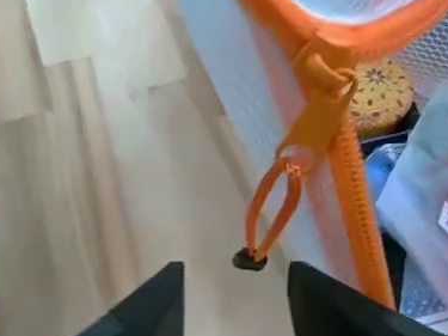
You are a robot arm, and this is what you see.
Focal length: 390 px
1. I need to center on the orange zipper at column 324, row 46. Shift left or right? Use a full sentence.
Measured against the claw, the orange zipper at column 324, row 46 lies right.
